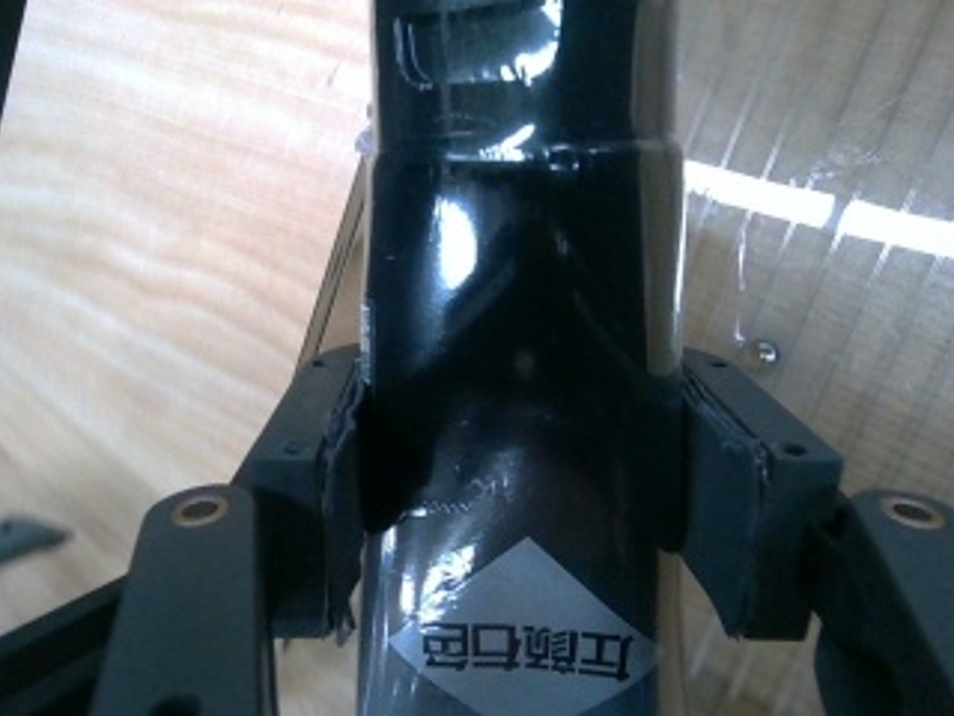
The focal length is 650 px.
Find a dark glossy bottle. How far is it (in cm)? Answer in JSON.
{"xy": [523, 305], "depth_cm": 7.7}
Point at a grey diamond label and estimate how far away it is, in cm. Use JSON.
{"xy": [526, 648], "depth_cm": 7.9}
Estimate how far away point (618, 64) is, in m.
0.074
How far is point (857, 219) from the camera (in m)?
0.151
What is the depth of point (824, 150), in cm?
15.3
